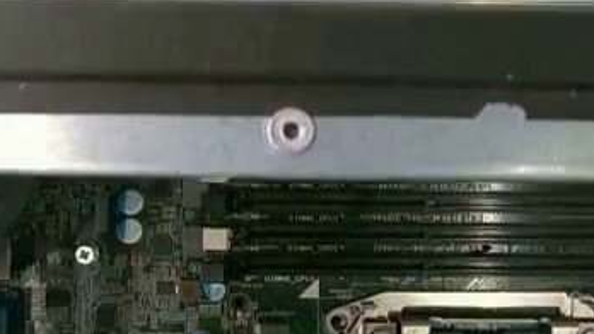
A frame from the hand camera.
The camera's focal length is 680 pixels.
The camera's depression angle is 81°.
